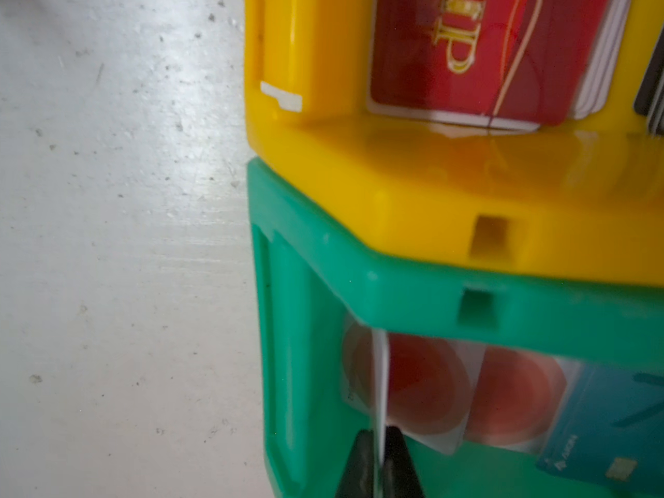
<question>Is 200 millimeters more than the distance from the fingertips to the red cards at [466, 30]?</question>
<answer>yep</answer>
<question>distance gripper fingertips→the yellow bin at [439, 181]? Answer in a sentence.</question>
<answer>The yellow bin at [439, 181] is located 76 millimeters from the end effector's fingertips.</answer>
<question>In which direction and by how much should the end effector translate sideways to align with the green bin at [601, 310]? Answer in a sentence.</question>
<answer>The off-center distance of the green bin at [601, 310] from the gripper centerline is 31 millimeters right.</answer>
<question>by how far is the green bin at [601, 310] above or below the gripper axis in the wrist cam image
Answer in a sentence.</question>
<answer>In the end effector frame, the vertical misalignment between the approach axis and the green bin at [601, 310] is 59 millimeters up.</answer>
